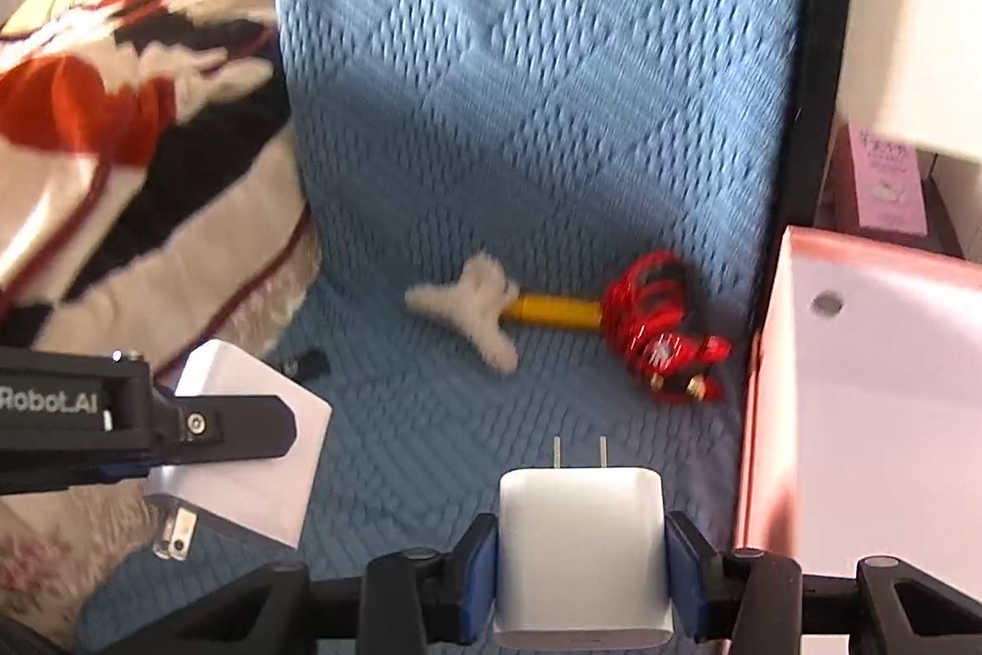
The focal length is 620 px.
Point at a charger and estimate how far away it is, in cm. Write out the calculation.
Pixel: (582, 565)
Edge pixels: (579, 469), (582, 649)
Apparent size = sqrt((582 - 579)^2 + (649 - 469)^2) = 180 px
Physical size: about 3.8 cm
Depth = focal length * physical size / apparent size = 620 * 3.8 / 180 = 13.1 cm
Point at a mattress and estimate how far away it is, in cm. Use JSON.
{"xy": [546, 71], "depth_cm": 34.1}
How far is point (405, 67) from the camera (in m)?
0.357
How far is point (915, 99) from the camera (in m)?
0.277
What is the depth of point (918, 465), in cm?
34.7
